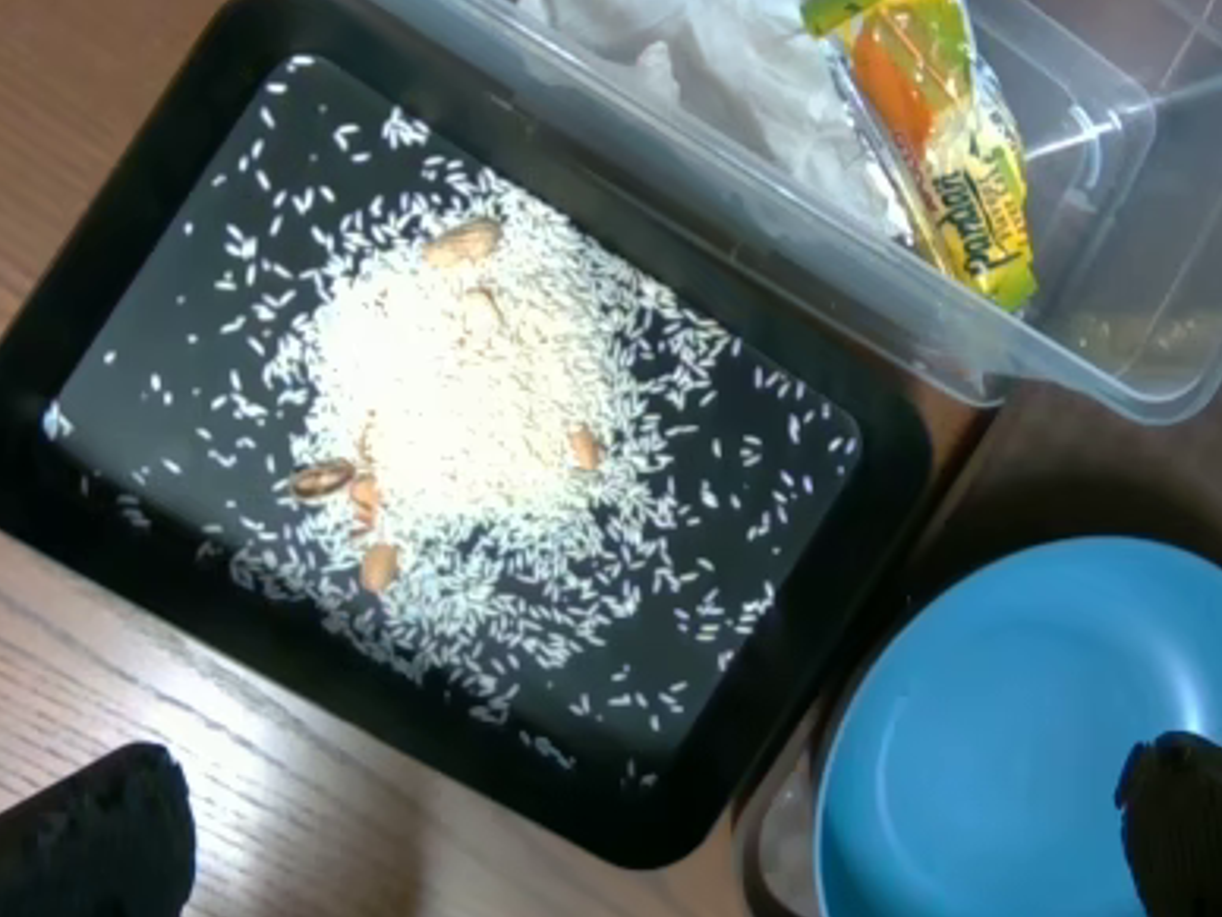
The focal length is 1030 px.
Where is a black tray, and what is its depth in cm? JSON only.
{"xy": [58, 499], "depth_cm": 33.8}
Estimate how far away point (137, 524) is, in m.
0.343
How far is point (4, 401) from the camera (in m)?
0.330
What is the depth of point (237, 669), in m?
0.354
